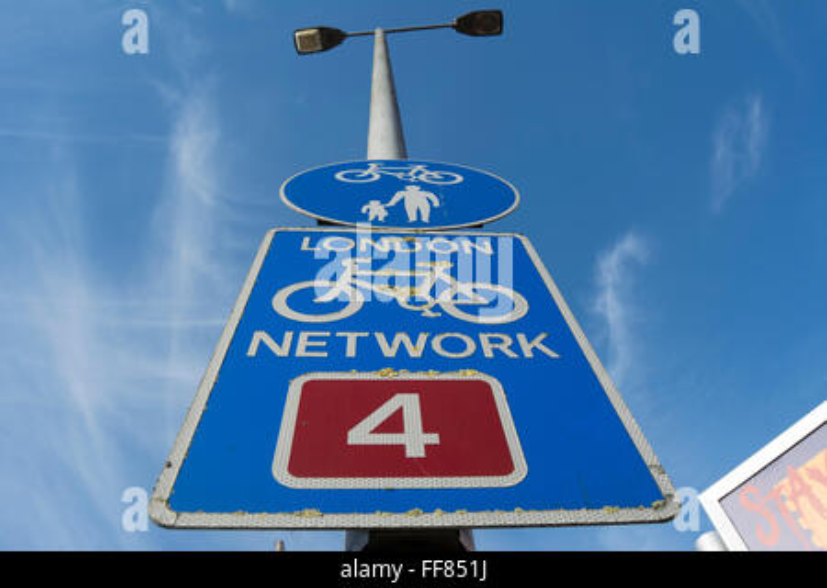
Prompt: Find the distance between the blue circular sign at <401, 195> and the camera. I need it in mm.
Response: 771

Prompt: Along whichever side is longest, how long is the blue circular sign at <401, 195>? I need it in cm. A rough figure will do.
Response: 32

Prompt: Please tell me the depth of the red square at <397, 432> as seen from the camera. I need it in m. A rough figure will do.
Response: 0.41

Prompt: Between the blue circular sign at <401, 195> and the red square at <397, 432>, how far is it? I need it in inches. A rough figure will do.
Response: 17

